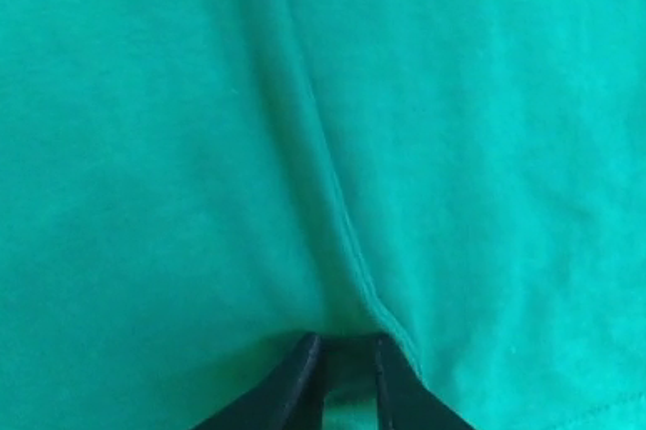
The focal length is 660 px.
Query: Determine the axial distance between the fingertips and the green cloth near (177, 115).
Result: 2.0 cm
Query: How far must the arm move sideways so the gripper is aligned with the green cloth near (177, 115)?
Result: 3.1 cm to the left
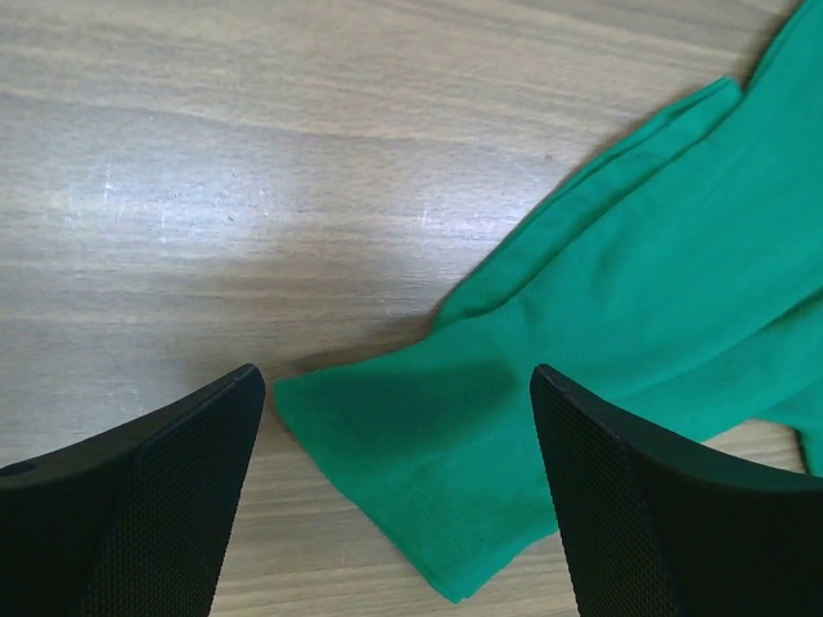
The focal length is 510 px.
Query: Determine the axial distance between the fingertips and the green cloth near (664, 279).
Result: 5.5 cm
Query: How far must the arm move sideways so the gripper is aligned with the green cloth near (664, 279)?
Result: 10.4 cm to the right
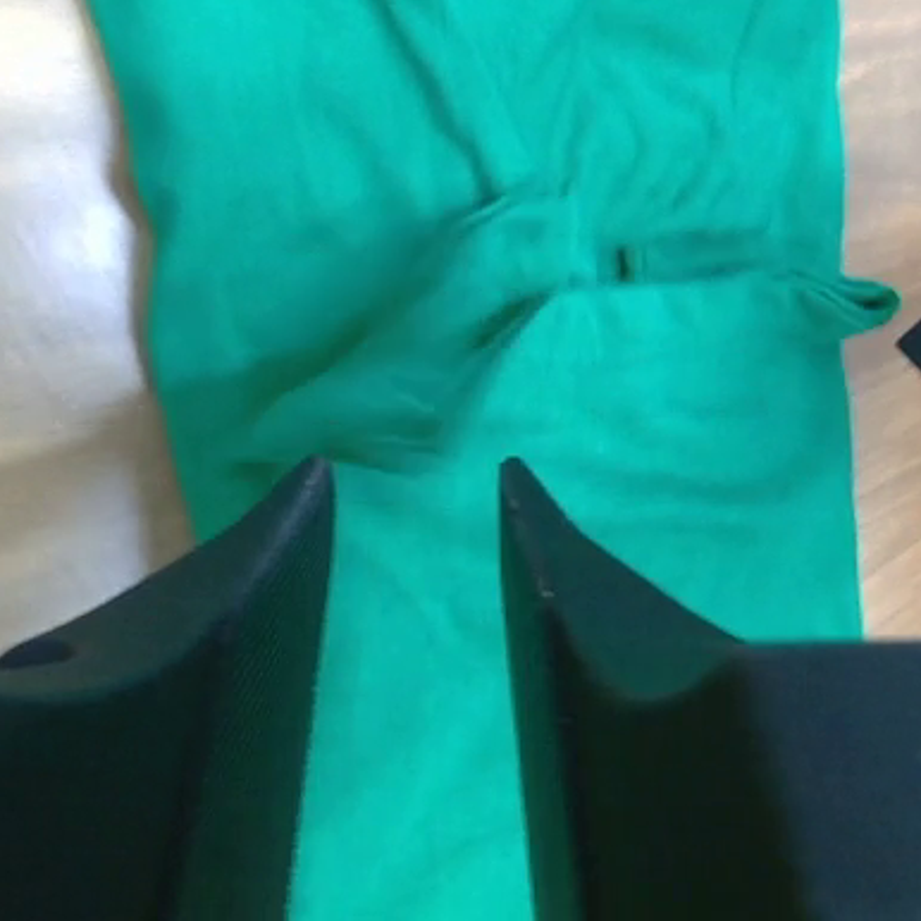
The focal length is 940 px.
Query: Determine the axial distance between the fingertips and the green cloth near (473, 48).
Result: 12.0 cm
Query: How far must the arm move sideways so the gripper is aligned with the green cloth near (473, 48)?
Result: 1.2 cm to the right
